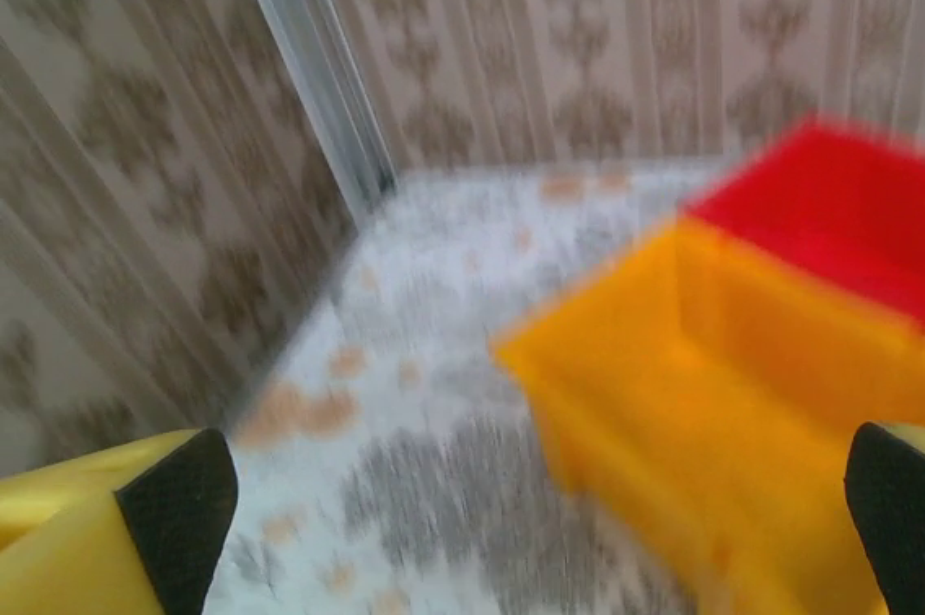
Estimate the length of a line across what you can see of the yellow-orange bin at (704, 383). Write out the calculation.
Actual size ≈ 13.2 cm
Edges: (640, 535), (852, 295)
Apparent size = √((852 − 640)² + (535 − 295)²) = 320 px
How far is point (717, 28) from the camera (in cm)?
46.3
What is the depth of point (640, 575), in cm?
26.2
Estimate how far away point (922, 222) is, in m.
0.34
